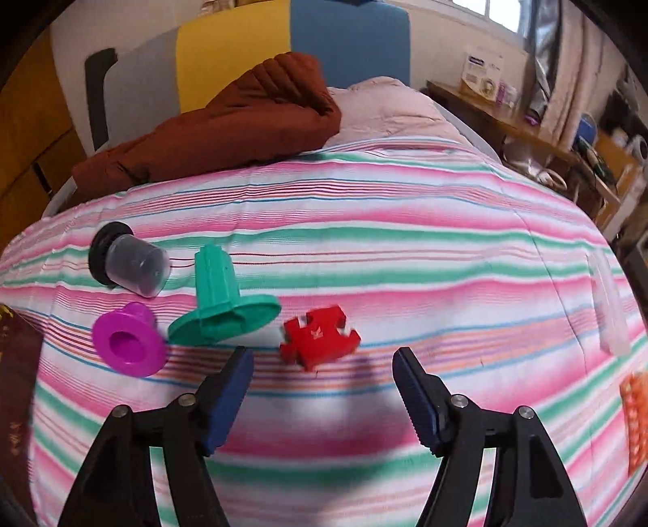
Between pixel (444, 125) and pixel (452, 259), the one that lies farther from the camera is pixel (444, 125).
The distance between the camera and pixel (499, 210) comes out to 0.23 m.
Given pixel (207, 394) and pixel (412, 191), the farther one from the lens is pixel (412, 191).
The distance between the camera and pixel (205, 312) comes out to 0.13 m.
Taking depth into account, pixel (207, 394) and pixel (452, 259) are 0.20 m apart.
Between pixel (499, 210) and pixel (444, 125), the distance is 0.23 m.
From where the picture was taken, pixel (244, 453) is about 0.11 m away.
